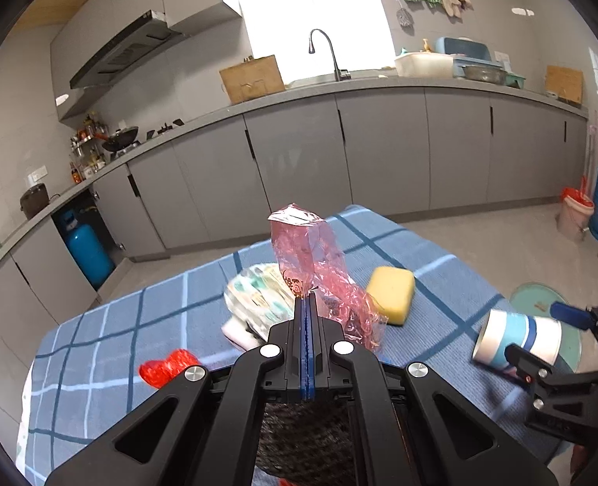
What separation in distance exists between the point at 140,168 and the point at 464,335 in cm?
154.9

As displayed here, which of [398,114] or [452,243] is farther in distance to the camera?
[452,243]

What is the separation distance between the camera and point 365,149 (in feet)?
3.358

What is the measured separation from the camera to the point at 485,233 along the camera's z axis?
994 millimetres

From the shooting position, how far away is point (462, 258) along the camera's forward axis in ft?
2.992

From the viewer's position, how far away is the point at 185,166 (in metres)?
1.131

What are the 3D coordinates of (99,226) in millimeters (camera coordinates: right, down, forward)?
(-1561, -132, 1408)

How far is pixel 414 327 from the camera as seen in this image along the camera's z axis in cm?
23.7

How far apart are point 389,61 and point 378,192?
0.961 m

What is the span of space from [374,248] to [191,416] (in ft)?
1.152

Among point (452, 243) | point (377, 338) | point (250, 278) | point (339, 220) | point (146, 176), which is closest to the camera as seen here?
point (377, 338)

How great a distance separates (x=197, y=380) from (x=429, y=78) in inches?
47.70

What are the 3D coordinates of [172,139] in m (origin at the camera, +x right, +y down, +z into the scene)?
(-0.656, -0.536, 1.045)

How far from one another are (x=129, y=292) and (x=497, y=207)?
95.06 inches

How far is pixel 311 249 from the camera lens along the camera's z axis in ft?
0.460

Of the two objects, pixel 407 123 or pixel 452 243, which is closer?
pixel 407 123

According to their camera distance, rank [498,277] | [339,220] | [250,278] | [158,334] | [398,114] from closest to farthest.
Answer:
[250,278] < [158,334] < [339,220] < [498,277] < [398,114]

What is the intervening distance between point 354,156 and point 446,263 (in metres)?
0.865

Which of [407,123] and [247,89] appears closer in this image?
[407,123]

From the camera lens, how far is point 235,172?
1.140m

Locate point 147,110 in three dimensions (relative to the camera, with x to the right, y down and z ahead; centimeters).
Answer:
(-120.5, -104.8, 142.0)

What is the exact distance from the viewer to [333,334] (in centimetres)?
9.3

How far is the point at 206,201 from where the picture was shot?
1.244 metres
